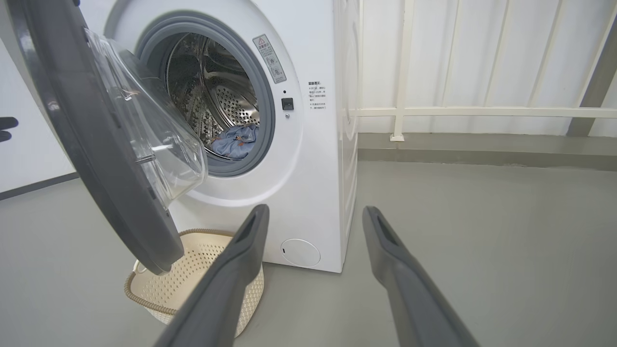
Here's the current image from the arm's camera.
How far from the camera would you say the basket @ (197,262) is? 0.660 metres
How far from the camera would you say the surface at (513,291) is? 0.527 metres
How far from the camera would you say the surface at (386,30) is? 0.992 metres
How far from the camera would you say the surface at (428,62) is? 1.026 metres
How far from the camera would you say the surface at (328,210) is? 0.509 metres
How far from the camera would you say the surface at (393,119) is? 1.196 metres
